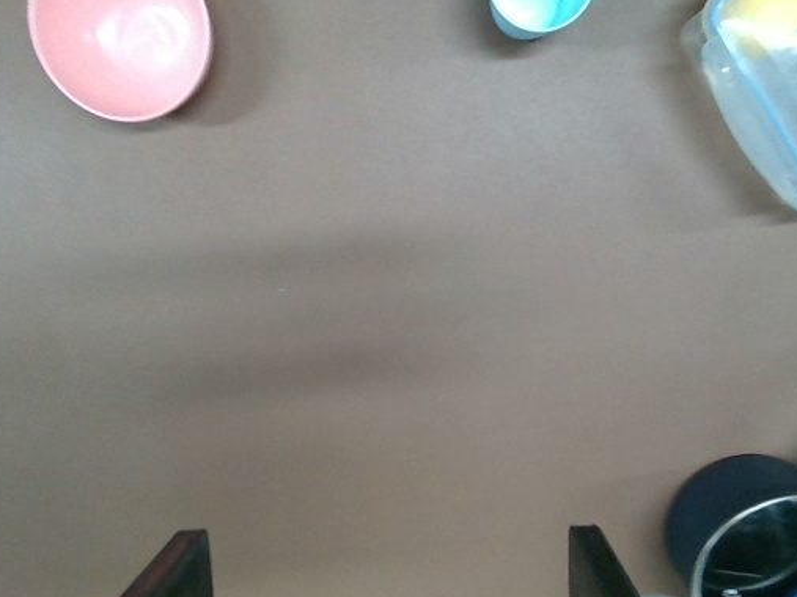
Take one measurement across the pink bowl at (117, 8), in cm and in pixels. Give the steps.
Actual size: about 13.3 cm
Edge pixels: (30, 28), (209, 28)
Apparent size = 209 - 30 = 179 px
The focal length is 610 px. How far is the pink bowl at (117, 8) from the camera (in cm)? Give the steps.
Distance = focal length * actual size / apparent size = 610 * 13.3 / 179 = 45.3 cm
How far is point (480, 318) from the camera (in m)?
0.55
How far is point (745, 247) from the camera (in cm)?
53.4
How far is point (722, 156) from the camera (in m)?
0.52
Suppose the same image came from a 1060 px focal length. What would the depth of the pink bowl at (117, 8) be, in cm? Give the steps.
Distance = focal length * actual size / apparent size = 1060 * 13.3 / 179 = 78.8 cm
